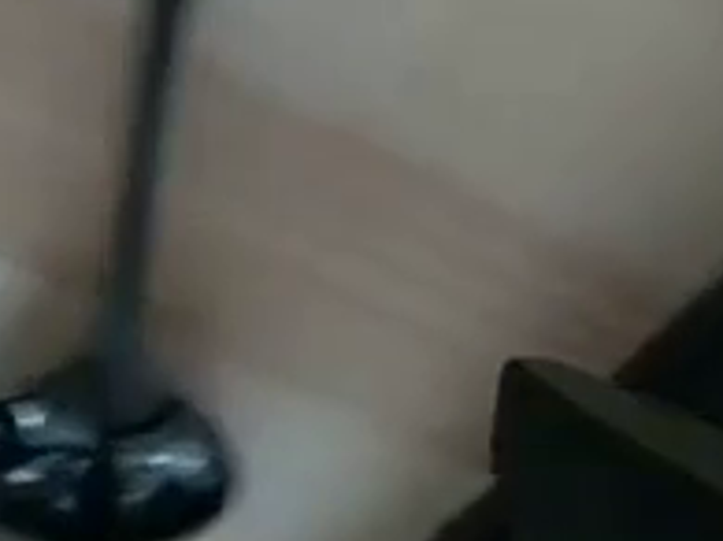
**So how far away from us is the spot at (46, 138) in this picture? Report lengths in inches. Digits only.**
5.4

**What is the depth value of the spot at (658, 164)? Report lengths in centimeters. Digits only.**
15.4

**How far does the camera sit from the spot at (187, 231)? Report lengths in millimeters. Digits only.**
147

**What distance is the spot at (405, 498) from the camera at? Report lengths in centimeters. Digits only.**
18.3

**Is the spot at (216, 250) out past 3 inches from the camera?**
Yes

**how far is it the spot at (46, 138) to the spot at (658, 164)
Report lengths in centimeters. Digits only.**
7.2

